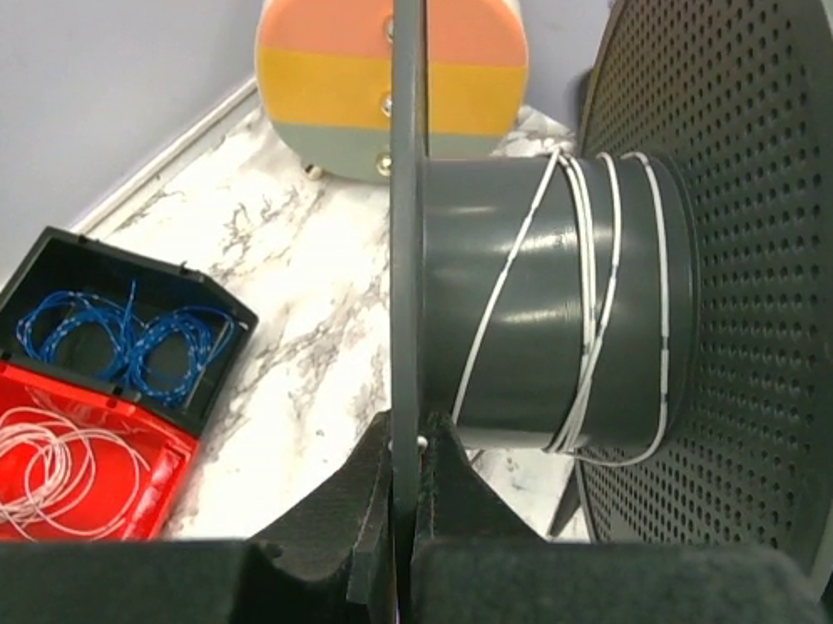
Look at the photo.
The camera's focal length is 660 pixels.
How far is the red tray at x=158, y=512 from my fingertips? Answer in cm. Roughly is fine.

42

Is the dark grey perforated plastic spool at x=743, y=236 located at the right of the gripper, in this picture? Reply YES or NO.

YES

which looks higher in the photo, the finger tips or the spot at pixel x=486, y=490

the finger tips

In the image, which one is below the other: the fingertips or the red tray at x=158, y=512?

the red tray at x=158, y=512

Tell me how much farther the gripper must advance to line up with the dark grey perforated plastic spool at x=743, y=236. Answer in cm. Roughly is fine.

2

